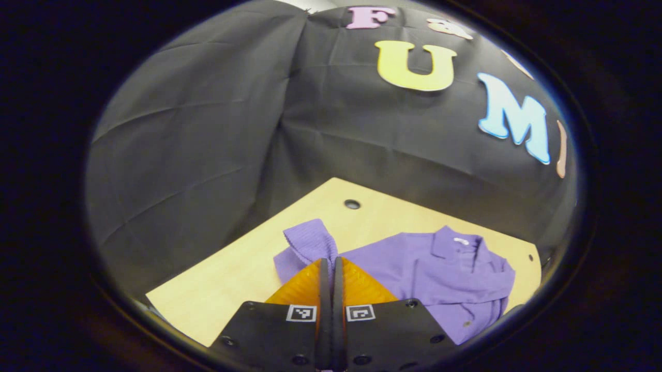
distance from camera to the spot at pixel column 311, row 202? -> 0.510 m
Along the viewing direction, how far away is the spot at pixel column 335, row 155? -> 0.726 m
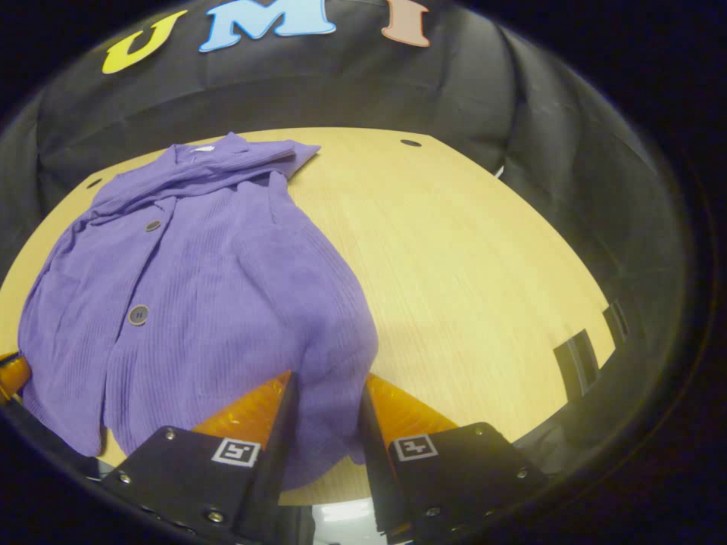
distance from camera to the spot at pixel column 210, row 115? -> 0.410 m
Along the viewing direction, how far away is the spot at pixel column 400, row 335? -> 0.172 m
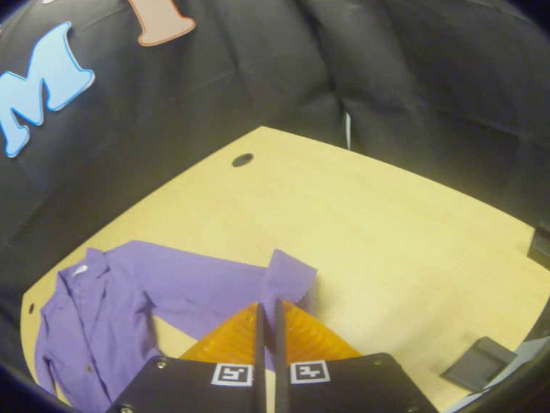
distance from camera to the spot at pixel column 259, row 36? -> 0.331 m
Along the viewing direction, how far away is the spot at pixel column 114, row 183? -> 0.350 m
